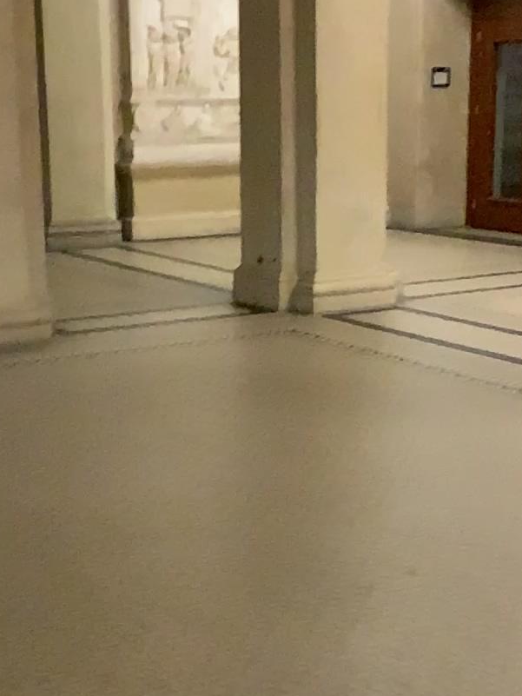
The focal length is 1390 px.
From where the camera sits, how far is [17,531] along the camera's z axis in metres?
4.70

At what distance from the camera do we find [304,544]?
4542 millimetres

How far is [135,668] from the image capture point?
3594 mm

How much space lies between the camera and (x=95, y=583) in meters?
4.21
